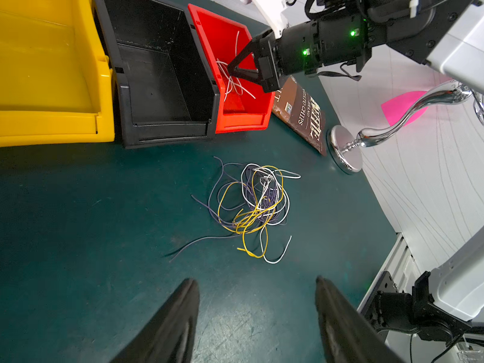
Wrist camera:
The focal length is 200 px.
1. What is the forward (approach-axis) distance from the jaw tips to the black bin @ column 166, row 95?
Approximately 27.2 centimetres
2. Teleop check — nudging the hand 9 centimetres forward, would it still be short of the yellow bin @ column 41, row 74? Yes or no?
Yes
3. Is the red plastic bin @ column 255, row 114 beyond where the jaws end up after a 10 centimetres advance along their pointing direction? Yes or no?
Yes
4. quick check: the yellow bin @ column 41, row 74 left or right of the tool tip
Left
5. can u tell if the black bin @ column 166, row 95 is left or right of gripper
Left
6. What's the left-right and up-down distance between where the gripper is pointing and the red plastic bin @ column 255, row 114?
0.3 centimetres to the left; 1.6 centimetres up
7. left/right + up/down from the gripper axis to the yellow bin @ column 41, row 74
24.1 centimetres to the left; 7.9 centimetres up
